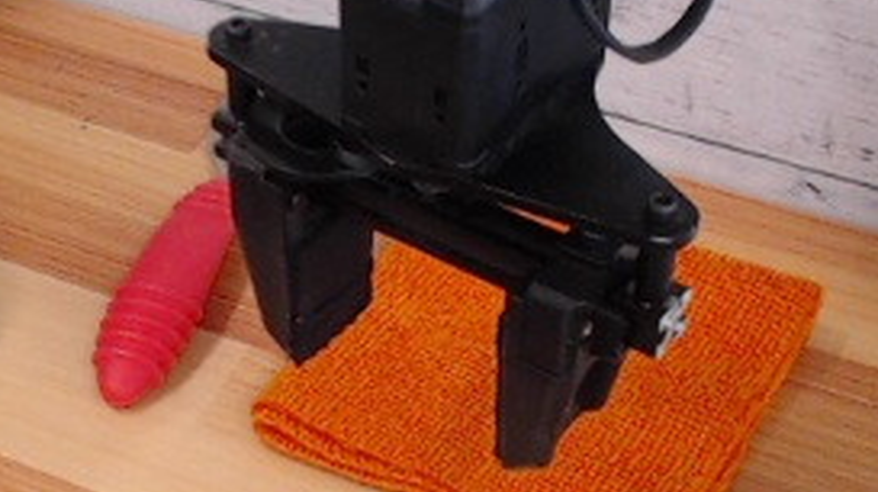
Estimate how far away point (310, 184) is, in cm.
37.6
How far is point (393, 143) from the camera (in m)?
0.34
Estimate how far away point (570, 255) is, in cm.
33.9
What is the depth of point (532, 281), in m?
0.34
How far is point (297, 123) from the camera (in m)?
0.37
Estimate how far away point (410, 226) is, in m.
0.36
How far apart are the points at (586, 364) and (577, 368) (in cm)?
0.3
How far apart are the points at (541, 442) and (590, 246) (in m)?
0.04
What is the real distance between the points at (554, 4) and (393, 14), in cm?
3.0
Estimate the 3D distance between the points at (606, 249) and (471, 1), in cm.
5.2
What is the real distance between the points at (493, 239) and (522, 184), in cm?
2.0
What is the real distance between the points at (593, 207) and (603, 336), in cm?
2.8
